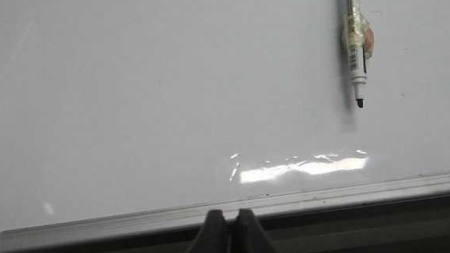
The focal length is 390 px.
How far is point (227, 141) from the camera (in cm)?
35.4
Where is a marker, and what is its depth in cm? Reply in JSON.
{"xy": [353, 19], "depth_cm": 35.3}
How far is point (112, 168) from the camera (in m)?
0.348
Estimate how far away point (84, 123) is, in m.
0.354
